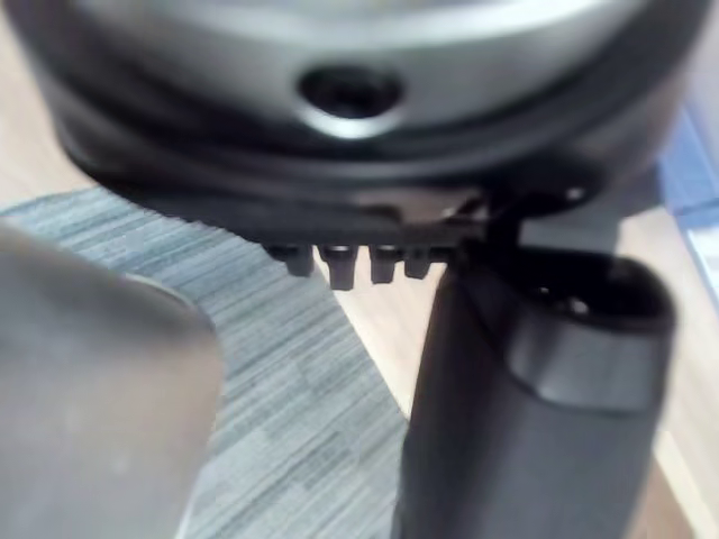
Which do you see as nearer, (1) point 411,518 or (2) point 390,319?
(1) point 411,518

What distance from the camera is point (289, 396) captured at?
1.838ft

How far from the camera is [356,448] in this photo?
0.596 meters

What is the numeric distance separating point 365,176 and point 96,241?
0.592 meters

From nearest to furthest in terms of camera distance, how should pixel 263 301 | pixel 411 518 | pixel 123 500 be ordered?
pixel 411 518 < pixel 123 500 < pixel 263 301

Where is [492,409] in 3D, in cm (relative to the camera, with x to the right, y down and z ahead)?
(1.6, 1.6, 4.5)

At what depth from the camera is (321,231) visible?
61 millimetres

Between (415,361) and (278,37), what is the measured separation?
1.913 feet

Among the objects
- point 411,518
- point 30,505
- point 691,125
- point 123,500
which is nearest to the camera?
point 411,518

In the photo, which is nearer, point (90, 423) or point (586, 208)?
point (586, 208)

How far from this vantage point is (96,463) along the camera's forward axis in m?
0.119

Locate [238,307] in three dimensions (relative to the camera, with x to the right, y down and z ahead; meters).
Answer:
(-0.223, 0.023, 0.546)

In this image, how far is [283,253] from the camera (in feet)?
0.371

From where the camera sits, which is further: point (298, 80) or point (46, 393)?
point (46, 393)

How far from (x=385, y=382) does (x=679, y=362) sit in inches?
17.91

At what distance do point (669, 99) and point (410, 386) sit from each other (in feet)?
1.921

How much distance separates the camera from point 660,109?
0.201ft

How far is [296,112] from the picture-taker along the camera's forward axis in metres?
0.043

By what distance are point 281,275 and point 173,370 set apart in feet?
1.434

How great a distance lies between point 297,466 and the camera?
0.552m

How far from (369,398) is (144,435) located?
50.5cm

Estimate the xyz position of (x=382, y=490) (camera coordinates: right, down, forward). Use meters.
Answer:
(0.013, 0.355, 0.606)

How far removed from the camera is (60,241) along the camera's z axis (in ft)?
1.514
